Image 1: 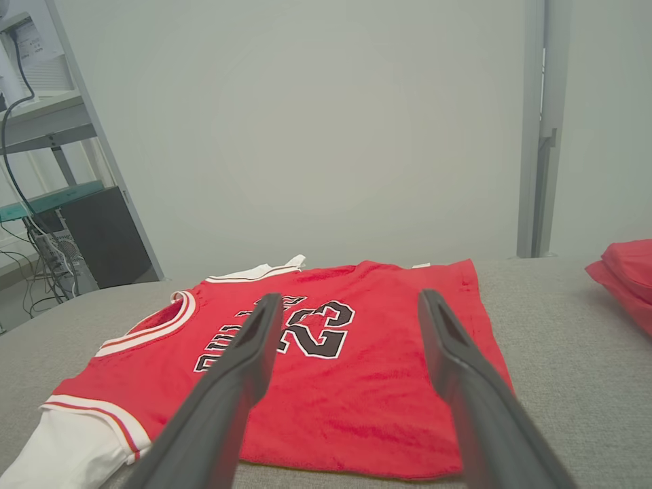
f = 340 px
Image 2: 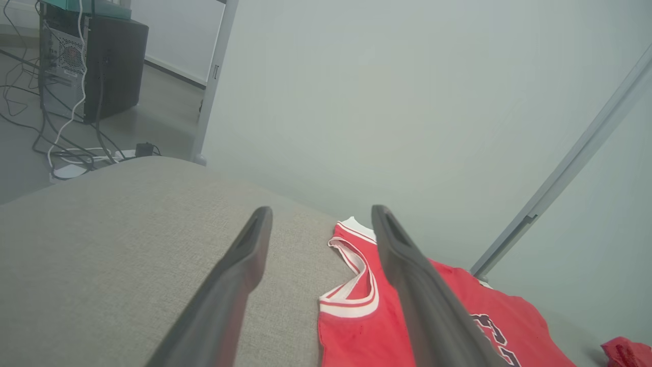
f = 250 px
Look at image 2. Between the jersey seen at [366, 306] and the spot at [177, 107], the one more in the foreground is the jersey seen at [366, 306].
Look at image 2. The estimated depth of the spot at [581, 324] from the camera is 87.7 cm.
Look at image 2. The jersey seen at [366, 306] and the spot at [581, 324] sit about 114.8 cm from each other.
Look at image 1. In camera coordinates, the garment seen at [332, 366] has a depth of 28.6 cm.
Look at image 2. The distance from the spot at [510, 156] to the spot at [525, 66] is 22.5 cm.
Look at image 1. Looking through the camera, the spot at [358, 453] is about 20.8 cm away.
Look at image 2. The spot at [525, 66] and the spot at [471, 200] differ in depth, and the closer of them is the spot at [525, 66].
